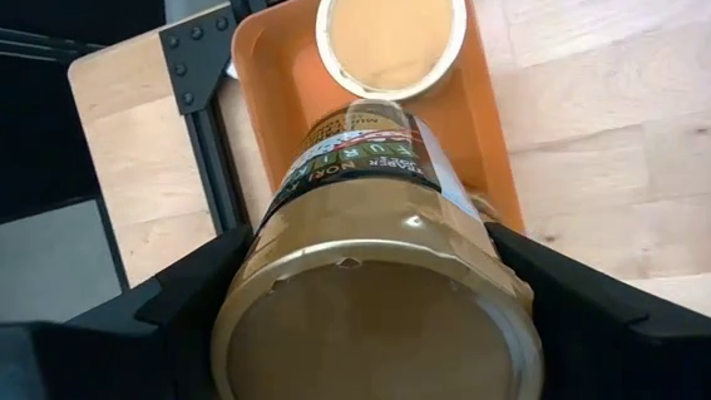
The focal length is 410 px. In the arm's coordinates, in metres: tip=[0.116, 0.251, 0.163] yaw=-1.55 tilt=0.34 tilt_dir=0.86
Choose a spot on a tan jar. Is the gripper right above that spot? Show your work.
Tan jar: pixel (378, 261)
Spot straight below the gripper: (361, 249)
Error right in the picture ≈ 0.010 m
Error up in the picture ≈ 0.011 m, ignoring height (the point only appears below the landing spot because of the viewpoint)
Picture right, in the arm's axes = (cos(yaw), sin(yaw)) = (cos(-1.55), sin(-1.55)) = (0.021, -1.000)
Picture up, in the arm's axes = (-sin(yaw), cos(yaw)) = (1.000, 0.021)
Move = error right · picture right + error up · picture up = 0.010 · (0.021, -1.000) + 0.011 · (1.000, 0.021) = (0.011, -0.010) m
New position = tip + move = (0.116, 0.251) + (0.011, -0.010) = (0.127, 0.241) m
Distance to move = √(0.011² + (-0.010)²) = 0.015 m
Lined up (within 0.02 m)? 0.015 < 0.02, so yes
